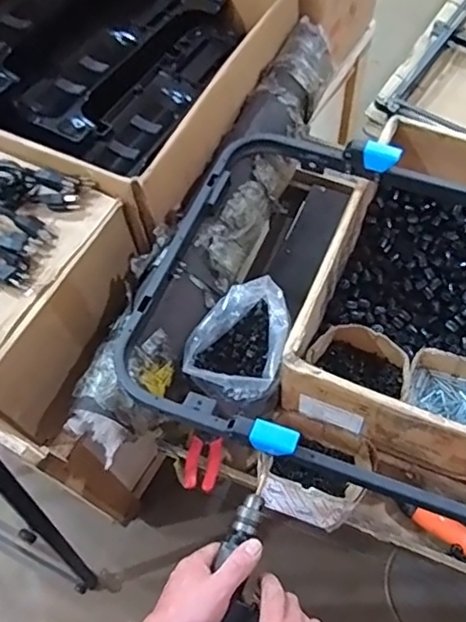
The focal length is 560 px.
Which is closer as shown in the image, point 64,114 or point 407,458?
point 407,458

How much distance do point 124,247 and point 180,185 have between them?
0.14 m

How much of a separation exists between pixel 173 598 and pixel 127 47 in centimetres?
94.1

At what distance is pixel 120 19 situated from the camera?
113.9 centimetres

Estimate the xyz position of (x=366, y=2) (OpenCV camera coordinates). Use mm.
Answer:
(328, -736, 1386)

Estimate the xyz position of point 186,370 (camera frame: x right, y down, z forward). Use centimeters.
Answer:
(-6.4, 8.8, 81.2)

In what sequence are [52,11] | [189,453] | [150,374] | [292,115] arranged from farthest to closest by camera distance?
1. [52,11]
2. [292,115]
3. [189,453]
4. [150,374]

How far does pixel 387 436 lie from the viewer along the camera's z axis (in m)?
0.81

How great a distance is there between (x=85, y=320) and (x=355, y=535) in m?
1.00

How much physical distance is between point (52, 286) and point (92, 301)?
3.89 inches

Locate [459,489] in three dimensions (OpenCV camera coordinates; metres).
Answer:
(0.364, 0.289, 0.853)

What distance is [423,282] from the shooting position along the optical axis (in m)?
0.99

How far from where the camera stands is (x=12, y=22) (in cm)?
108.6

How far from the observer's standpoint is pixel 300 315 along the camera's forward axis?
80.6cm

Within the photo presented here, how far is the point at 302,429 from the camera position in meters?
0.90

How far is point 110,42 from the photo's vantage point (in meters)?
1.10

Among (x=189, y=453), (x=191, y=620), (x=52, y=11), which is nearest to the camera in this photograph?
(x=191, y=620)

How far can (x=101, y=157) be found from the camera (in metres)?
1.01

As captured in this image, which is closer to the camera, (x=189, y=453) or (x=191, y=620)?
(x=191, y=620)

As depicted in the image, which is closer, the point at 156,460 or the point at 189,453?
the point at 189,453

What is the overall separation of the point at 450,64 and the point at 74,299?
1.96m

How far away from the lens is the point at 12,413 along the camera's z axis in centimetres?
80.9

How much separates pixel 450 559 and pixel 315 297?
0.45 metres
